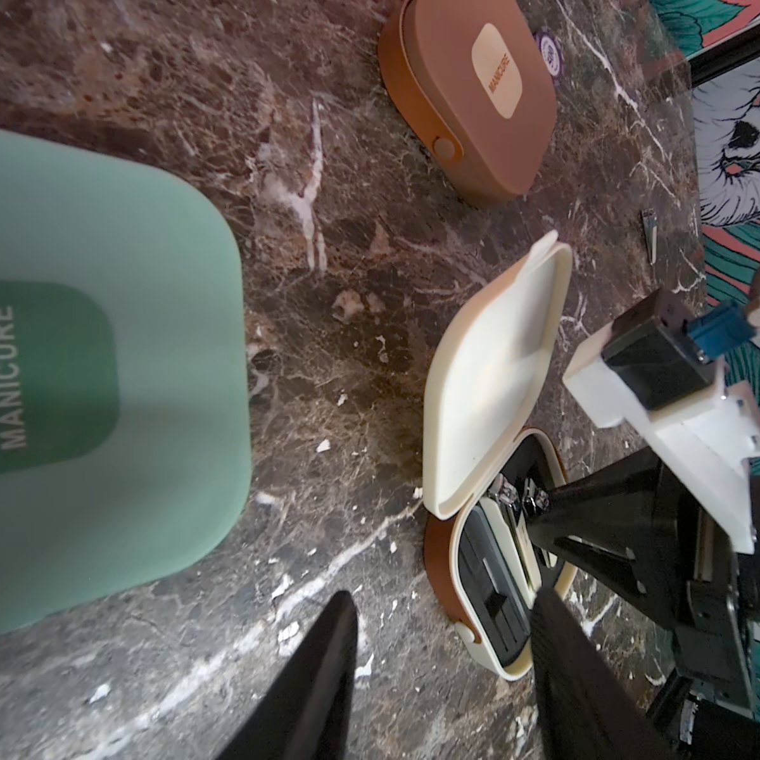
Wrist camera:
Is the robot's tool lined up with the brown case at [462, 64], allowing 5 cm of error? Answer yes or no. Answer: no
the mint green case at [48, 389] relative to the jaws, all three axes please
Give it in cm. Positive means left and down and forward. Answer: (+9.3, -3.9, +2.6)
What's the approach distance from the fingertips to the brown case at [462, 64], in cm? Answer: 19.4
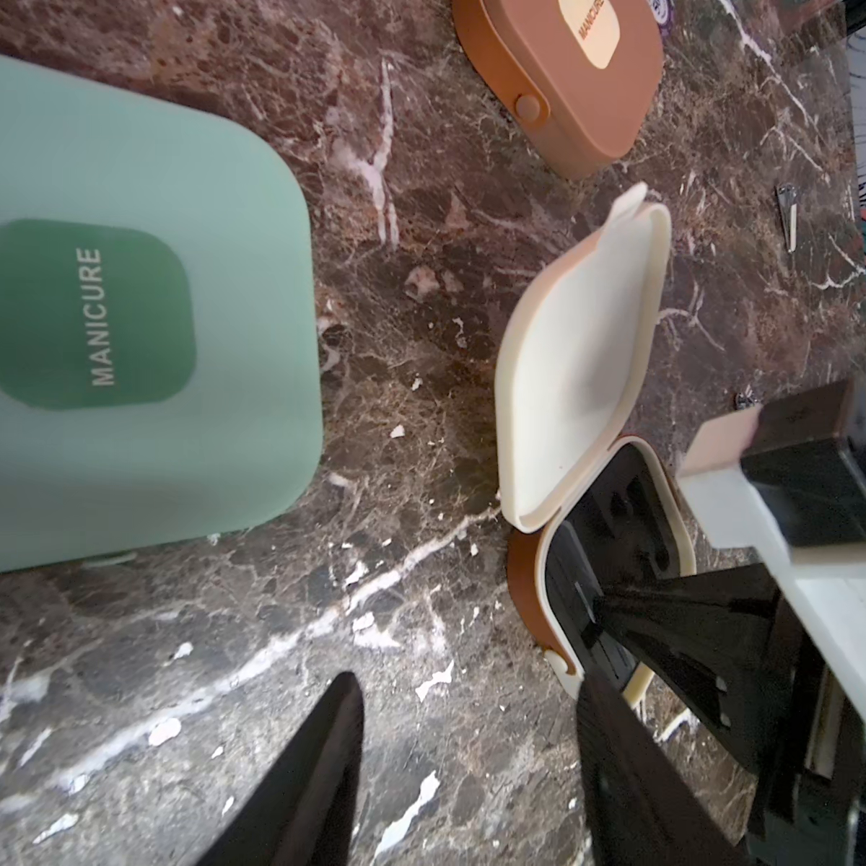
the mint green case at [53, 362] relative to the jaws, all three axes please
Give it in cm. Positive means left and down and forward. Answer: (+9.3, -5.0, +4.1)
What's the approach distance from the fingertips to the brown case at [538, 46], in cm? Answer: 19.4
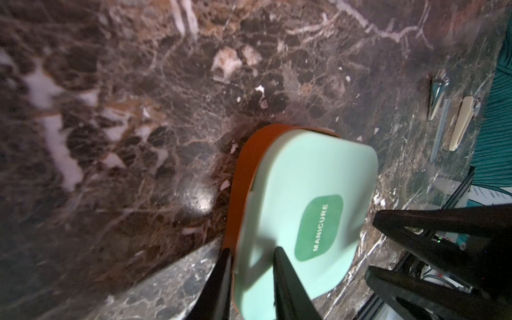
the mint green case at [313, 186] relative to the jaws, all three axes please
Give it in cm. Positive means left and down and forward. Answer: (-3.4, -3.0, +1.8)
